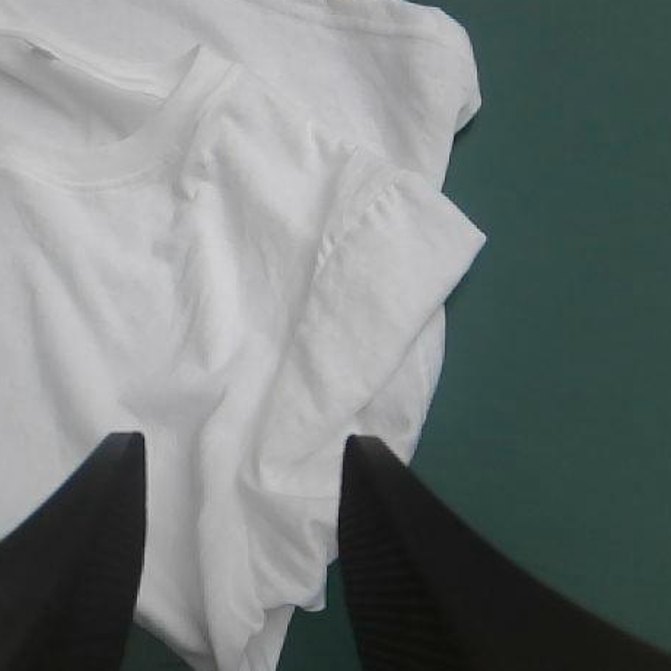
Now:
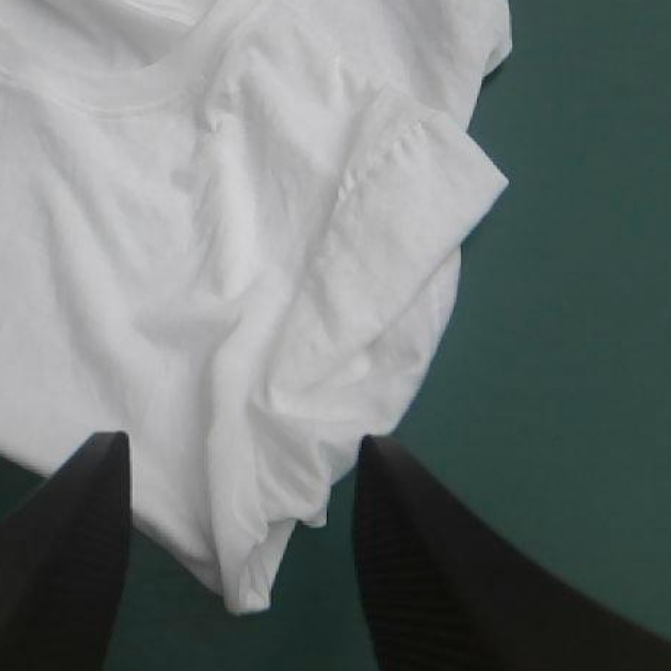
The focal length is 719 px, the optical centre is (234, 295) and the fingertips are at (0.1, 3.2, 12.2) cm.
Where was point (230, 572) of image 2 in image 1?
[227, 665]
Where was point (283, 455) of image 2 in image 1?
[276, 536]
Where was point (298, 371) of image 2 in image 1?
[286, 444]
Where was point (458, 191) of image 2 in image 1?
[437, 250]
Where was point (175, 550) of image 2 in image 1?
[172, 642]
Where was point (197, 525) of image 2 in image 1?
[192, 615]
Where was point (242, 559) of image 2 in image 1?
[240, 650]
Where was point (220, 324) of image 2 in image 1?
[207, 398]
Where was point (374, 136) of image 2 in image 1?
[349, 199]
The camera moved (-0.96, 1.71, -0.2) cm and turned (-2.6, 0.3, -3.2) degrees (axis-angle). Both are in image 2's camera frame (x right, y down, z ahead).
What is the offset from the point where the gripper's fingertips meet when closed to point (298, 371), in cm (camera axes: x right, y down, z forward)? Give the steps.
In image 1: (286, 444)
Lens distortion: small
Without the rotation = (286, 444) rotated by (2.6, -0.3, 3.2) degrees = (274, 413)
Shift in y = 413 - 371 = 42 px
Pixels from centre = 413 - 295 = 118 px
Depth = (focal length · move down - pixels from centre · move ahead) / shift = (719 · 1.71 - 118 · (-0.2)) / 42 = (1229.49 - (-23.6)) / 42 = 1253.09 / 42 = 29.8 cm
Right of the camera = (x - centre x) · depth / focal length = (298 - 234) · 29.8 / 719 = 2.7 cm
Down from the camera = (y - centre y) · depth / focal length = (371 - 295) · 29.8 / 719 = 3.1 cm
From the fingertips = (right, down, depth) - fingertips = (2.7, 3.1, 29.8) - (0.1, 3.2, 12.2) = (2.6, -0.1, 17.6) cm
Between the fingers? no
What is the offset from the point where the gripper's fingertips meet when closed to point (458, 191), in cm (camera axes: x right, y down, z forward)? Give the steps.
In image 1: (437, 250)
Lens distortion: small
Without the rotation = (437, 250) rotated by (2.6, -0.3, 3.2) degrees = (437, 229)
Shift in y = 229 - 191 = 38 px
Pixels from centre = 229 - 295 = -66 px
Depth = (focal length · move down - pixels from centre · move ahead) / shift = (719 · 1.71 - (-66) · (-0.2)) / 38 = (1229.49 - 13.2) / 38 = 1216.29 / 38 = 32.0 cm
Right of the camera = (x - centre x) · depth / focal length = (458 - 234) · 32.0 / 719 = 10.0 cm
Down from the camera = (y - centre y) · depth / focal length = (191 - 295) · 32.0 / 719 = -4.6 cm
From the fingertips = (right, down, depth) - fingertips = (10.0, -4.6, 32.0) - (0.1, 3.2, 12.2) = (9.9, -7.8, 19.8) cm
Between the fingers? no
